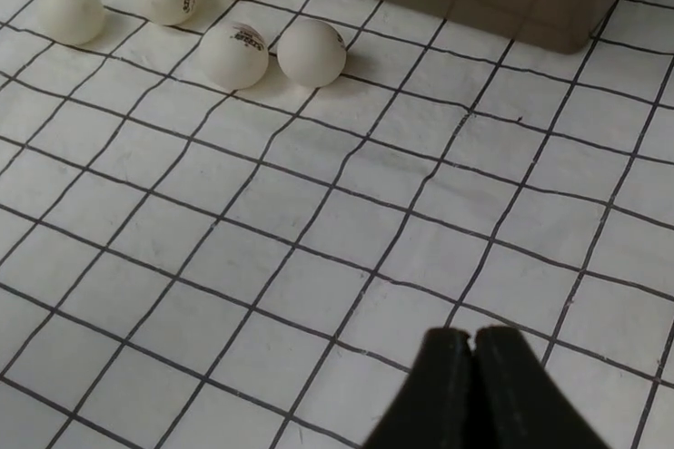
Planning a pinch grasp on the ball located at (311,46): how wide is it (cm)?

4.1

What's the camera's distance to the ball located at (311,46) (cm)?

48.6

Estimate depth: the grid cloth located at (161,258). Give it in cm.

44.4

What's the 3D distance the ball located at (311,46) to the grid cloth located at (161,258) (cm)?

14.8

